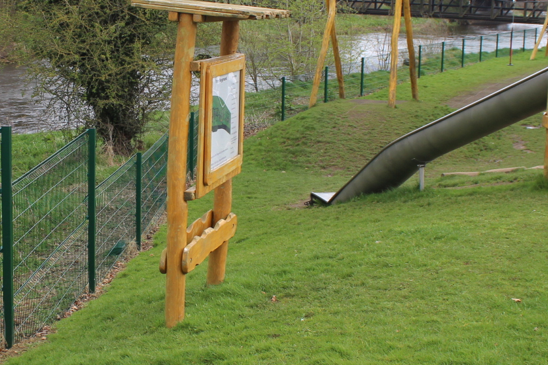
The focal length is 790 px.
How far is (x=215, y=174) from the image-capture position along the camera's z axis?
5.96 m

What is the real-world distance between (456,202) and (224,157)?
12.7 feet

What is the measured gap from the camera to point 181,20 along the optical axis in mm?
5566

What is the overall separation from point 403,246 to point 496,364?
2658 millimetres

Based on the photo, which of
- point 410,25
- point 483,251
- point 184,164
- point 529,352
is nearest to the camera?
point 529,352

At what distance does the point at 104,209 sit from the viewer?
9.35 meters

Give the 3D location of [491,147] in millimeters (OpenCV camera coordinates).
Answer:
(3640, -635, 14448)

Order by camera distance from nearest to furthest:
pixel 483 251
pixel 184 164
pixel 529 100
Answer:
pixel 184 164
pixel 483 251
pixel 529 100

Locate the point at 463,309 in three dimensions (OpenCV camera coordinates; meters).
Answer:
(1.23, 0.84, 5.68)

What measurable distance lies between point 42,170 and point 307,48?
61.0 feet

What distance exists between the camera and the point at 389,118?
1644cm

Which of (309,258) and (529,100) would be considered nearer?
(309,258)

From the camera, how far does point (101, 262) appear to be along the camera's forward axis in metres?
8.75

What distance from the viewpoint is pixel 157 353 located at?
529 centimetres

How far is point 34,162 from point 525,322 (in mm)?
10293

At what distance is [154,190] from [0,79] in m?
24.0

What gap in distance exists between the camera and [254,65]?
22.9 m

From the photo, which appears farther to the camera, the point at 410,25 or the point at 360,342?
the point at 410,25

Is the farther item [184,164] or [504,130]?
[504,130]

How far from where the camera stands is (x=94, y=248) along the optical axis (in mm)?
7989

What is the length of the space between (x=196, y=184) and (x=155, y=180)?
600 cm

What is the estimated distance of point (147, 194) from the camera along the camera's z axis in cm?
1096

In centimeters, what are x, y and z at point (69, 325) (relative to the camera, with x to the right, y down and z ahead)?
(-173, 122, 663)
